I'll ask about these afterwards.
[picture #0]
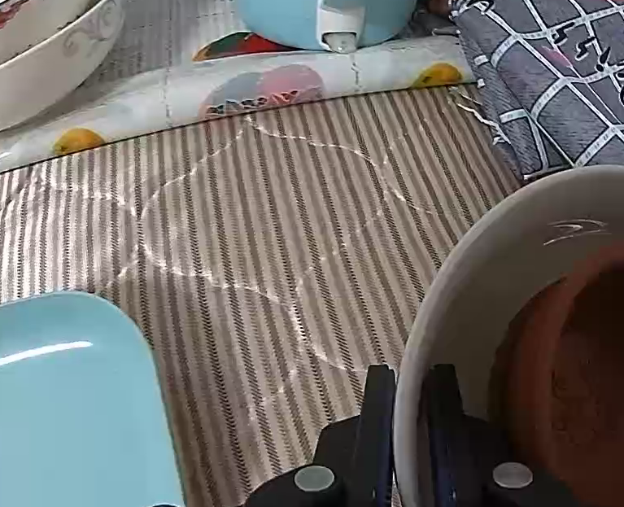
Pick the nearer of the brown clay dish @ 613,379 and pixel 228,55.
brown clay dish @ 613,379
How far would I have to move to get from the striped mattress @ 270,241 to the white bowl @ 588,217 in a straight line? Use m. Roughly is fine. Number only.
0.19
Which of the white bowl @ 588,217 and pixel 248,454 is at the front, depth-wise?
white bowl @ 588,217
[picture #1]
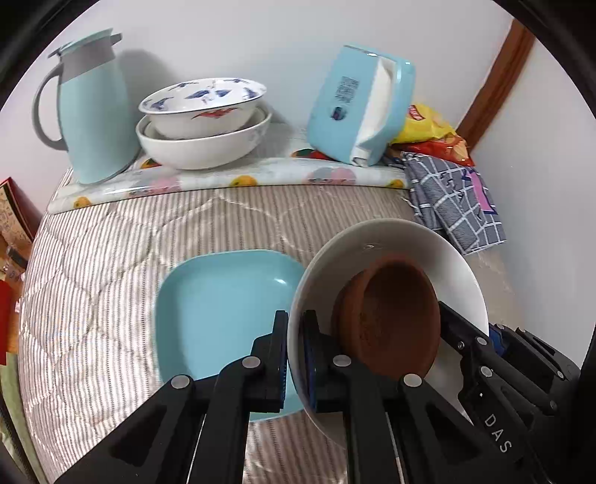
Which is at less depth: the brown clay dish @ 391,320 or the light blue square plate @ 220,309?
brown clay dish
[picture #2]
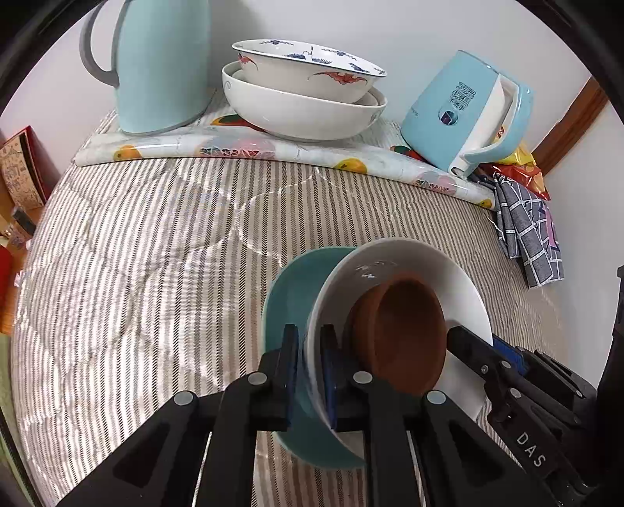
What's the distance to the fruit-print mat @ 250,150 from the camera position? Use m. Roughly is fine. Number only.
0.21
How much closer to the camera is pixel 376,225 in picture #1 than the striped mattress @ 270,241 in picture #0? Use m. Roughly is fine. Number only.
0.16
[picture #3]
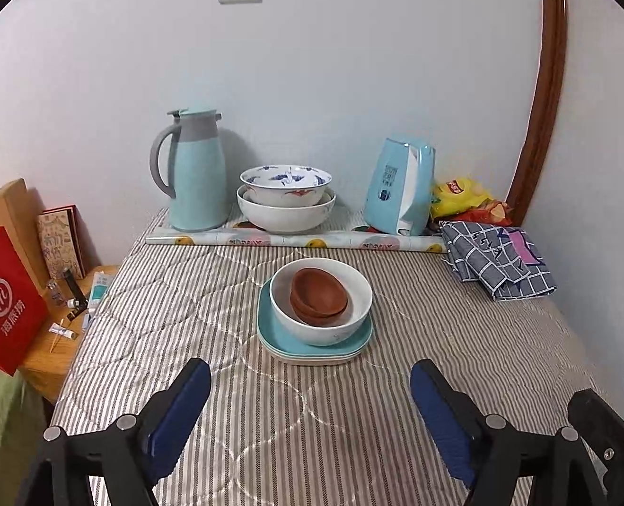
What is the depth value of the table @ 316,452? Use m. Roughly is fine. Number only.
0.25
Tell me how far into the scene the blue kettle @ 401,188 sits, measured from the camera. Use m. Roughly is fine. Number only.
0.55
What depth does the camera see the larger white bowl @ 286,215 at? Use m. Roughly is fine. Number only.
0.50
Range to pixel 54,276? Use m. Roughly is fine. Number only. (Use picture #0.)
0.26
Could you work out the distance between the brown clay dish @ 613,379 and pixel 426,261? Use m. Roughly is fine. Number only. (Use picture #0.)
0.16
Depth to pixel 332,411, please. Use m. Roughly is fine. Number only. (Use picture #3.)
0.29
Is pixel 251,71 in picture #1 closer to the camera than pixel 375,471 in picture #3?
No
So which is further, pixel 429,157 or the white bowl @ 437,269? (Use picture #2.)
pixel 429,157
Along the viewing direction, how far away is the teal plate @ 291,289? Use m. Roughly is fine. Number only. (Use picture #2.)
0.14
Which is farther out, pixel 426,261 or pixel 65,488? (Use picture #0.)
pixel 426,261
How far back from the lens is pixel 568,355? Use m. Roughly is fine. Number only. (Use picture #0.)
0.12
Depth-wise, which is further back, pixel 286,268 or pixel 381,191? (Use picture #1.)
pixel 381,191
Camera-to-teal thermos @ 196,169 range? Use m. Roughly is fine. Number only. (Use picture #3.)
0.50
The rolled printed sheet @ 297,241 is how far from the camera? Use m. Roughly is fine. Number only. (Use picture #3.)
0.53
